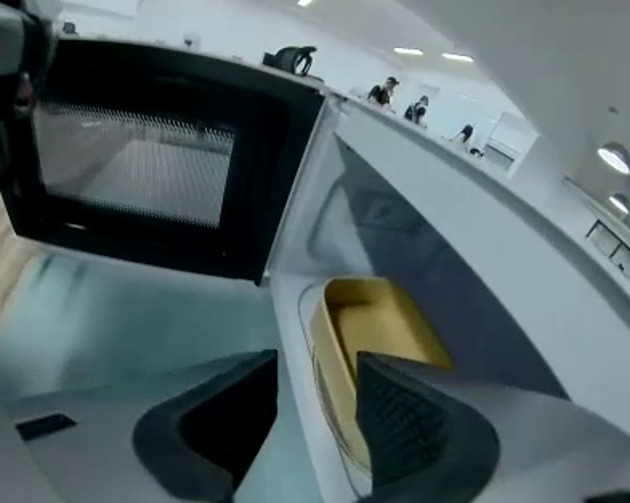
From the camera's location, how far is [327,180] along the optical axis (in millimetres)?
223

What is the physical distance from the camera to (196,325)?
0.267m

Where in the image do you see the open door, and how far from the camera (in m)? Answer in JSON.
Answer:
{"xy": [149, 165], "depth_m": 0.202}

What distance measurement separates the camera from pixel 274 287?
1.014 ft

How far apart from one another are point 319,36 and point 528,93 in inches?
193.77

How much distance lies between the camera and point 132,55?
0.408 ft

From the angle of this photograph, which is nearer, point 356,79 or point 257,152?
point 257,152

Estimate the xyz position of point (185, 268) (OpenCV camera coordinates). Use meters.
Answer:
(-0.167, 0.023, 0.293)

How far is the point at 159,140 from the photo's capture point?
7.29 inches

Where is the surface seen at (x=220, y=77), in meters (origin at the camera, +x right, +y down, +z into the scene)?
(-0.073, -0.131, 0.152)

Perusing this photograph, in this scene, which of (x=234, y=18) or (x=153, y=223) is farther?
(x=234, y=18)

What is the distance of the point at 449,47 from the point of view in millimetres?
3560

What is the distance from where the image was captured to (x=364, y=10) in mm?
3497

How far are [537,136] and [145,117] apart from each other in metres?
5.748

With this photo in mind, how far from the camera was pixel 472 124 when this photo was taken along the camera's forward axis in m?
4.144

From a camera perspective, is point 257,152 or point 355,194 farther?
point 355,194

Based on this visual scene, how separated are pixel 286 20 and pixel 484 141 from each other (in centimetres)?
546.3

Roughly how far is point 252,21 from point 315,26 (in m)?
1.573
